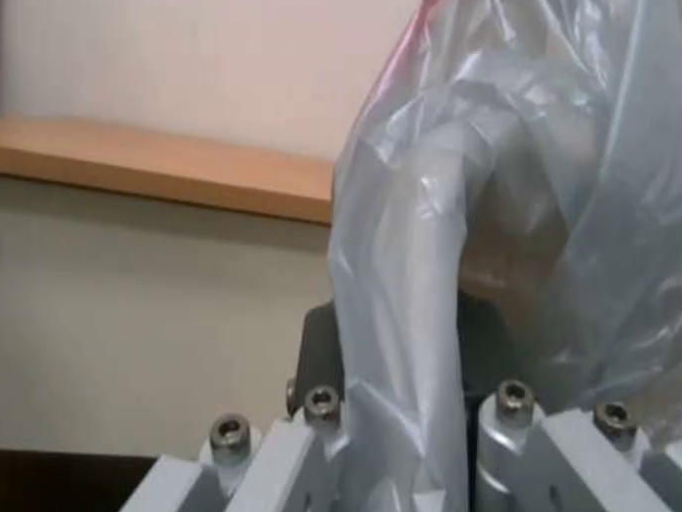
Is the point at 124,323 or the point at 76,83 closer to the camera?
the point at 124,323

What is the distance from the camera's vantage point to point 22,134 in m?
0.389

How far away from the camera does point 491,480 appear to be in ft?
0.307

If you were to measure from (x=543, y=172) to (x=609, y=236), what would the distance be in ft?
0.088

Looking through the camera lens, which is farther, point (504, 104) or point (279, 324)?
point (279, 324)

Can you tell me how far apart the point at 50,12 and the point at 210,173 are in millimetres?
383

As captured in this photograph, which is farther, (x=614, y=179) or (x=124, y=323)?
(x=124, y=323)

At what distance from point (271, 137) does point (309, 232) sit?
0.324 meters

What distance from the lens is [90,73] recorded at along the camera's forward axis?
0.606m

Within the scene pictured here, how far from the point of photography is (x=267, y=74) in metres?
0.637

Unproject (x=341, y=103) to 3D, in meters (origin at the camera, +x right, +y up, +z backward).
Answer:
(0.001, 0.155, -0.659)

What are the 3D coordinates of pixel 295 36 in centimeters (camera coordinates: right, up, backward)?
(-6.0, 21.5, -63.3)

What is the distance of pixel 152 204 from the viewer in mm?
337

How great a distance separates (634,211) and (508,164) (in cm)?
4.0

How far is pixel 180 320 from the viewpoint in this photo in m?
0.355

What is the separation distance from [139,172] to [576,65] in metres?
0.284

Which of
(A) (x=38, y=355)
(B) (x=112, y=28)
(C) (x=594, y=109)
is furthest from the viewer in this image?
(B) (x=112, y=28)

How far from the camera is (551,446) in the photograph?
0.080 metres

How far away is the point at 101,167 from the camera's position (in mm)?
325

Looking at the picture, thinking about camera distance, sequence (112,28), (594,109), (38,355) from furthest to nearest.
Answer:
1. (112,28)
2. (38,355)
3. (594,109)

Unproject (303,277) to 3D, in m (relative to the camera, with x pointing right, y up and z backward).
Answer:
(-0.028, -0.013, -0.363)

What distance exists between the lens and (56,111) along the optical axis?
608 mm

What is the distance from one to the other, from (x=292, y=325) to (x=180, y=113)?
0.359m
